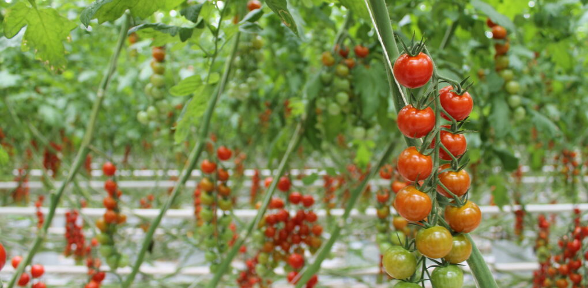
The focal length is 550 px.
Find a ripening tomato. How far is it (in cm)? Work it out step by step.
Location: (415, 121)
Edges: (396, 121), (434, 121)
Size in the image = 434 - 396 = 38 px
Physical size ≈ 2.8 cm
Distance from the camera = focal length * physical size / size in the image = 550 * 2.8 / 38 = 40.5 cm
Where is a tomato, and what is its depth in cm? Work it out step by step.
Location: (413, 69)
Edges: (394, 73), (432, 67)
Size in the image = sqrt((432 - 394)^2 + (73 - 67)^2) = 38 px
Physical size ≈ 2.9 cm
Distance from the camera = focal length * physical size / size in the image = 550 * 2.9 / 38 = 42.0 cm
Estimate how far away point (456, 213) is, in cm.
42.6
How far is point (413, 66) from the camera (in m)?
0.404
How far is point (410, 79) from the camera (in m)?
0.409
